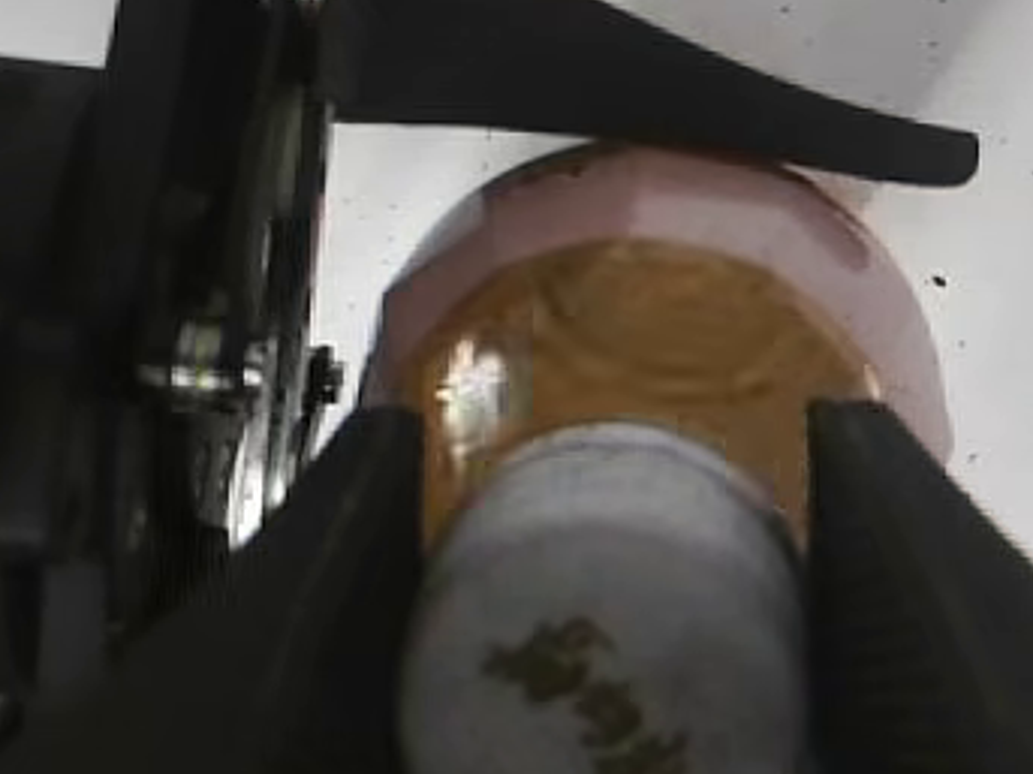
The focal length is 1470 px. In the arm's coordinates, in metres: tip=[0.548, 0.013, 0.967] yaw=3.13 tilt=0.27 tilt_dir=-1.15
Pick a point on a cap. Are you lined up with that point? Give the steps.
Cap: pixel (603, 664)
Where the gripper would land: (622, 524)
Error right in the image ≈ 0.002 m
Error up in the image ≈ 0.002 m
Image right, in the arm's axes = (cos(yaw), sin(yaw)) = (cos(3.13), sin(3.13)) = (-1.000, 0.012)
Image up, in the arm's axes = (-sin(yaw), cos(yaw)) = (-0.012, -1.000)
Move = error right · image right + error up · image up = 0.002 · (-1.000, 0.012) + 0.002 · (-0.012, -1.000) = (-0.002, -0.002) m
Target = tip + move = (0.548, 0.013) + (-0.002, -0.002) = (0.546, 0.011) m
Distance to move = √((-0.002)² + (-0.002)²) = 0.003 m
Lined up (within 0.02 m)? 0.003 < 0.02, so yes
